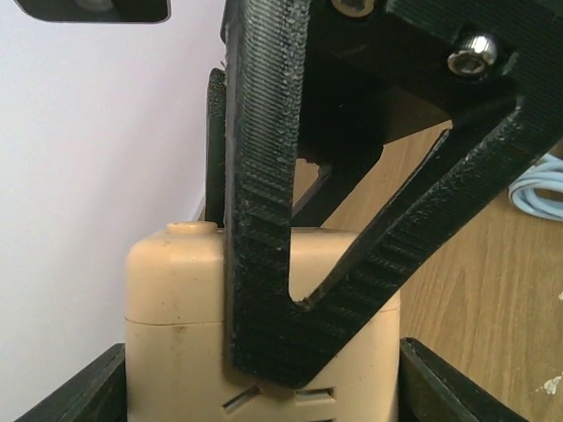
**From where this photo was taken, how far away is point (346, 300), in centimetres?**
Roughly 6.6 cm.

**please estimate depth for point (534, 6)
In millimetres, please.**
Around 61 mm.

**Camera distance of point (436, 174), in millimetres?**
68 mm, roughly.

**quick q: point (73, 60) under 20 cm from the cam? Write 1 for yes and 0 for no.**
0

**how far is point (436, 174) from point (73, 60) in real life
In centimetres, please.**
I'd say 49.5 cm.

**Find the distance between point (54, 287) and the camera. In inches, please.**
About 17.6 in.

